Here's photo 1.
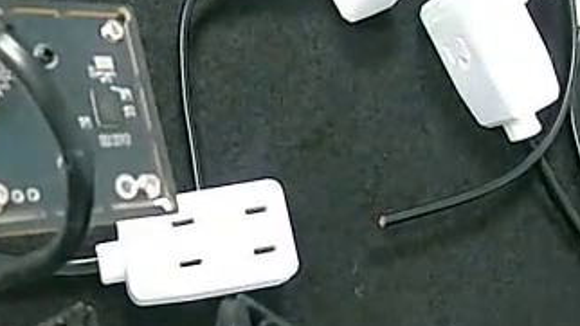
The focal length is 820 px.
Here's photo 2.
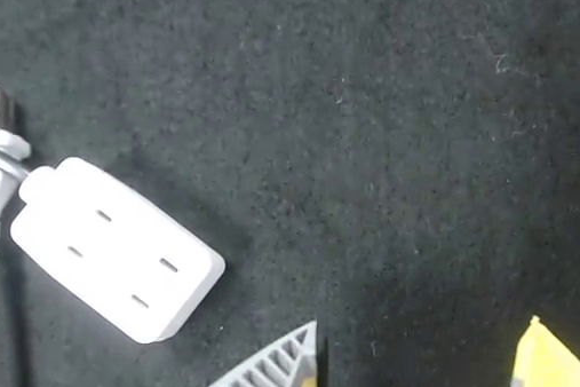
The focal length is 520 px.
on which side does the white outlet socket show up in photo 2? left
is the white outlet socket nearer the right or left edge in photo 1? left
